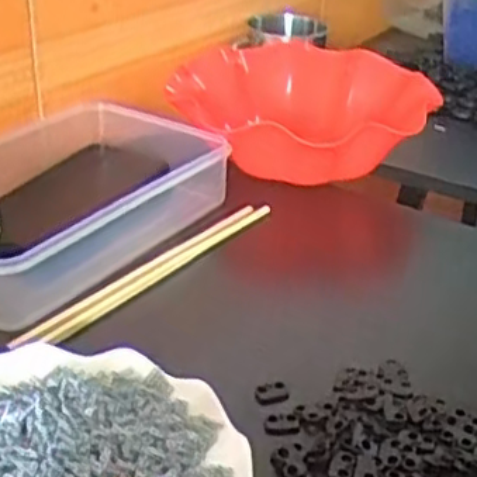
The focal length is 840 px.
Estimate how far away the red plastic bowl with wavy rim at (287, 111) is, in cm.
76.1
